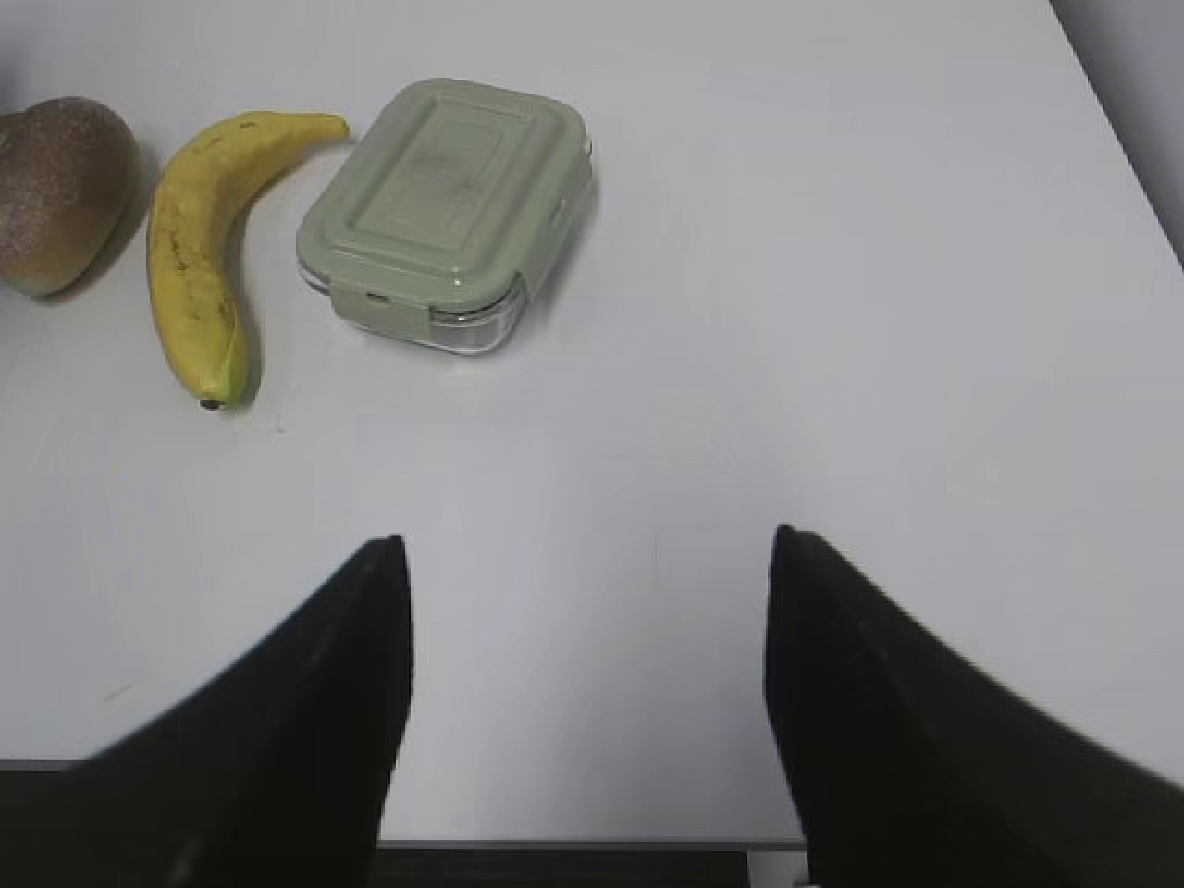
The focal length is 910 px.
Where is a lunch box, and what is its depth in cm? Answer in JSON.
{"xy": [448, 209], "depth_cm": 40.1}
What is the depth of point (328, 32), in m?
0.571
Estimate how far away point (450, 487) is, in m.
0.388
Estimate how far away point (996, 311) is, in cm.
43.6
